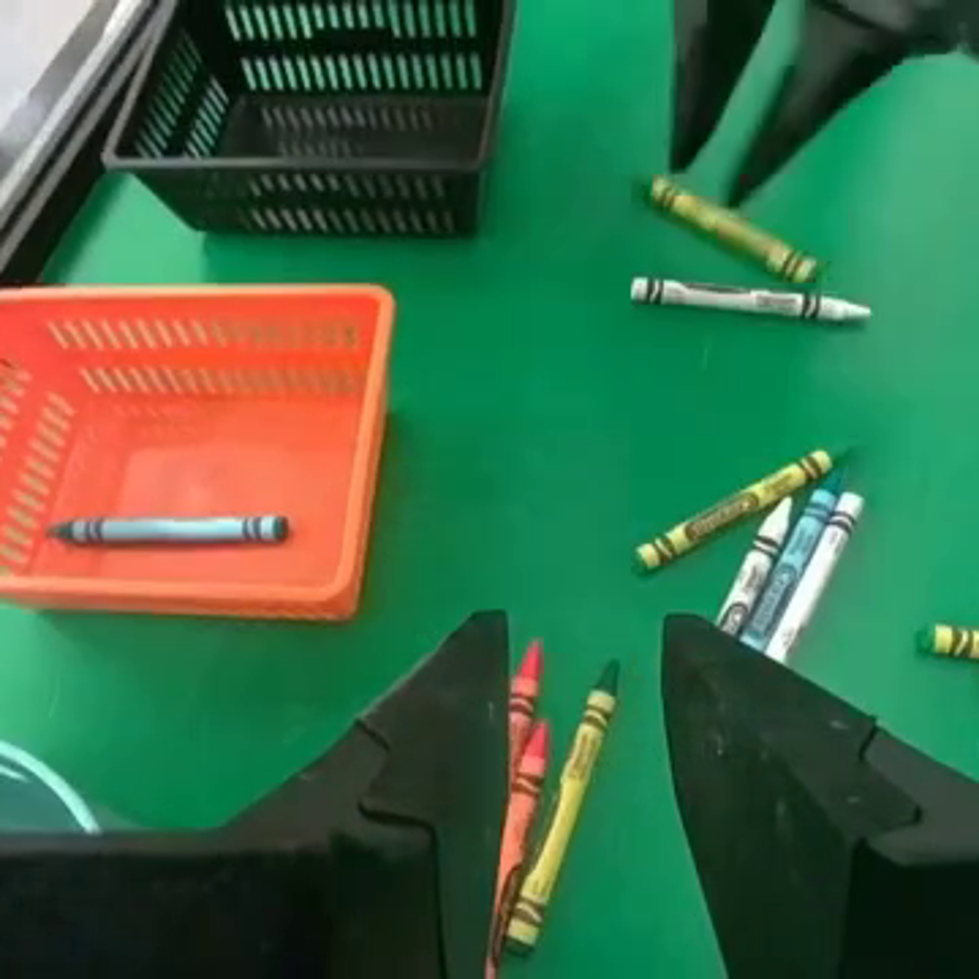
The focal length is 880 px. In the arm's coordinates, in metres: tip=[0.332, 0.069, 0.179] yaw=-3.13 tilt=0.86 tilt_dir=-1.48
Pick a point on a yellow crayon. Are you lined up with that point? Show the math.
Yellow crayon: pixel (572, 798)
Spot straight below the gripper: (600, 851)
Gap right in the image ≈ -0.008 m
Gap up in the image ≈ 0.015 m
Image right, in the arm's axes = (cos(yaw), sin(yaw)) = (cos(-3.13), sin(-3.13)) = (-1.000, -0.012)
Image up, in the arm's axes = (-sin(yaw), cos(yaw)) = (0.012, -1.000)
Move = gap right * image right + gap up * image up = -0.008 * (-1.000, -0.012) + 0.015 * (0.012, -1.000) = (0.008, -0.015) m
Target = tip + move = (0.332, 0.069) + (0.008, -0.015) = (0.340, 0.054) m
Distance to move = sqrt(0.008^2 + (-0.015)^2) = 0.017 m
Lined up (within 0.02 m)? 0.017 < 0.02, so yes
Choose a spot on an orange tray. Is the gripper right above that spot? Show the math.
Orange tray: pixel (311, 324)
Spot straight below the gripper: (600, 851)
Gap right in the image ≈ -0.093 m
Gap up in the image ≈ 0.170 m
Image right, in the arm's axes = (cos(yaw), sin(yaw)) = (cos(-3.13), sin(-3.13)) = (-1.000, -0.012)
Image up, in the arm's axes = (-sin(yaw), cos(yaw)) = (0.012, -1.000)
Move = gap right * image right + gap up * image up = -0.093 * (-1.000, -0.012) + 0.170 * (0.012, -1.000) = (0.095, -0.169) m
Target = tip + move = (0.332, 0.069) + (0.095, -0.169) = (0.427, -0.100) m
Distance to move = sqrt(0.095^2 + (-0.169)^2) = 0.194 m
Lined up (within 0.02 m)? 0.194 >= 0.02, so no
